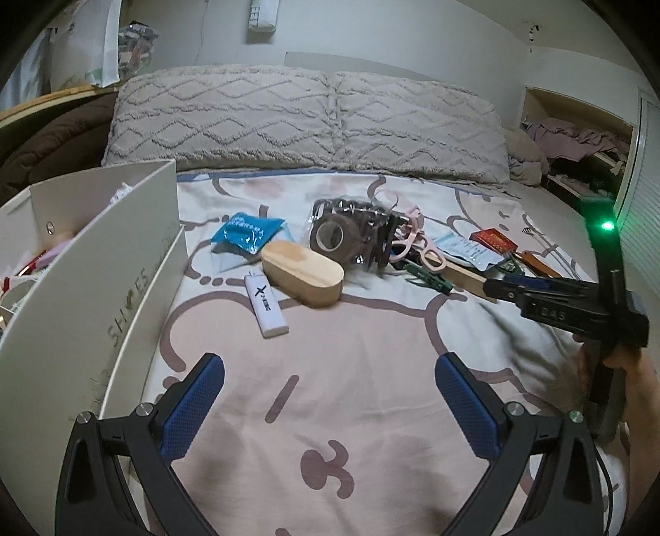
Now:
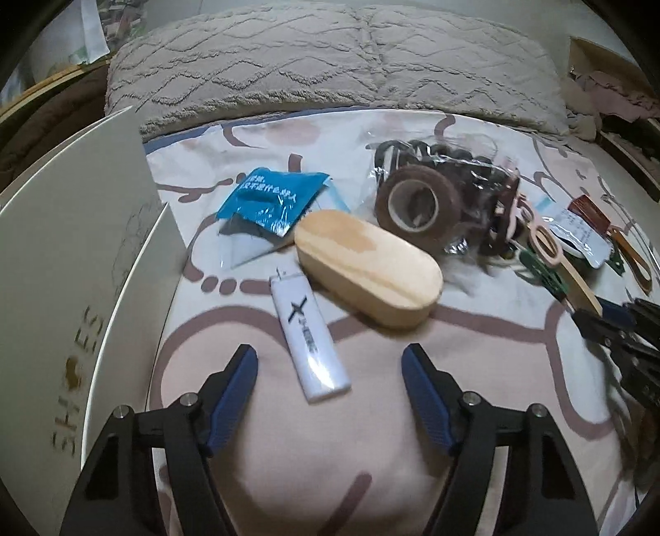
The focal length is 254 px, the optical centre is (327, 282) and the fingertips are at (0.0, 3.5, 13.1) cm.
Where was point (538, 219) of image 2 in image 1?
[431, 245]
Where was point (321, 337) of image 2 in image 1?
[273, 304]
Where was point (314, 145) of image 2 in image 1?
[278, 199]
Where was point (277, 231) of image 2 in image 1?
[251, 251]
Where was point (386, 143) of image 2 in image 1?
[319, 201]
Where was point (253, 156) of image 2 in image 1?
[233, 204]
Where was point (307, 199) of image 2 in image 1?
[270, 235]
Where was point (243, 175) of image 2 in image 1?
[227, 216]
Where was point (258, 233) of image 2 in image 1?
[238, 252]
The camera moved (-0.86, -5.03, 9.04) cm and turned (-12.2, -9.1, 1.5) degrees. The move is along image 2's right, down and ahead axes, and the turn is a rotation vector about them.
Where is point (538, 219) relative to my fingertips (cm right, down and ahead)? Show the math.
In image 1: (431, 245)
Lens distortion: too large to triangulate
Depth by eye ≈ 14.3 cm
Right of the camera ≈ 16.5 cm
Down from the camera ≈ -5.0 cm
From the fingertips = (right, down, depth) − fingertips = (16.5, -5.0, 14.3) − (0.0, 3.5, 13.1) = (16.5, -8.5, 1.2) cm
Between the fingers? no
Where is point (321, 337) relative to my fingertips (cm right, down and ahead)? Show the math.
In image 1: (273, 304)
Lens distortion: small
Corrected for the turn = (273, 304) rotated by (12.2, 9.1, -1.5) degrees = (314, 251)
Parallax in y = 251 − 337 = -86 px
Pixels from centre = 251 − 282 = -31 px
Depth = (focal length × move down − pixels from centre × move ahead) / parallax = (254 × (-5.03) − (-31) × 9.04) / (-86) = (-1277.62 − (-280.24)) / (-86) = -997.38 / (-86) = 11.6 cm
Right of the camera = (x − centre x) × depth / focal length = (321 − 327) × 11.6 / 254 = -0.3 cm
Down from the camera = (y − centre y) × depth / focal length = (337 − 282) × 11.6 / 254 = 2.5 cm
From the fingertips = (right, down, depth) − fingertips = (-0.3, 2.5, 11.6) − (0.0, 3.5, 13.1) = (-0.3, -1.0, -1.5) cm
Between the fingers? maybe
